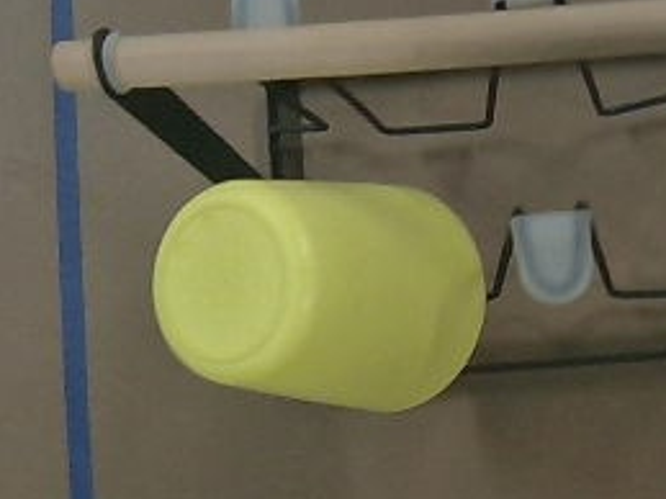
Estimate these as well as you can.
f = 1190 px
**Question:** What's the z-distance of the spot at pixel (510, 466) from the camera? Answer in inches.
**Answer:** 18.0

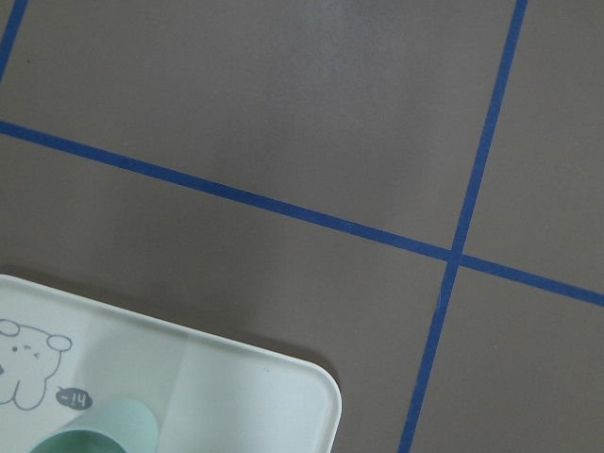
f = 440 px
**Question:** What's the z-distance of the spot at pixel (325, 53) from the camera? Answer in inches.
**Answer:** 14.6

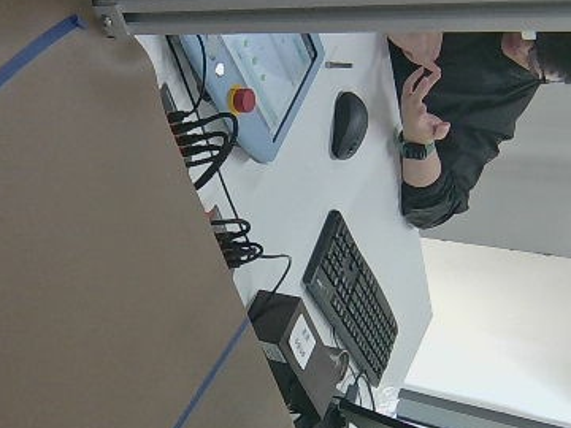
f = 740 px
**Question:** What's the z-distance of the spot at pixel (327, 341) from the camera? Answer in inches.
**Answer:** 50.8

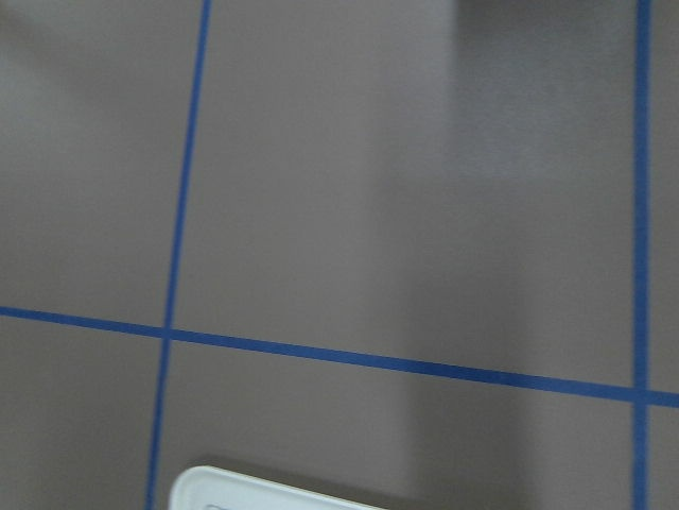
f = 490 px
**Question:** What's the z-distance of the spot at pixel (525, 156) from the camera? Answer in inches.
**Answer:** 15.9

